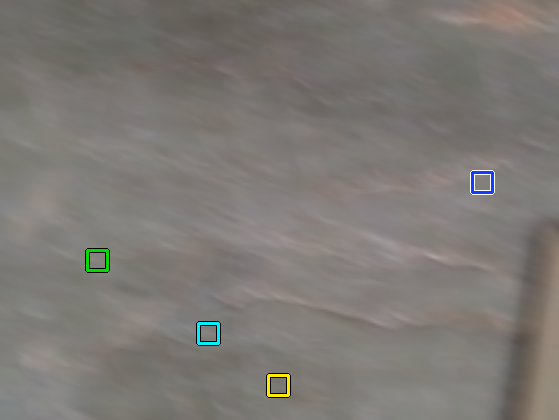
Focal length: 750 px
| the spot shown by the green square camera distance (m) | 0.228 |
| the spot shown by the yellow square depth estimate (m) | 0.230 |
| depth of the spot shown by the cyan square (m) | 0.229 |
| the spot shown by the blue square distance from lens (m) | 0.243 |
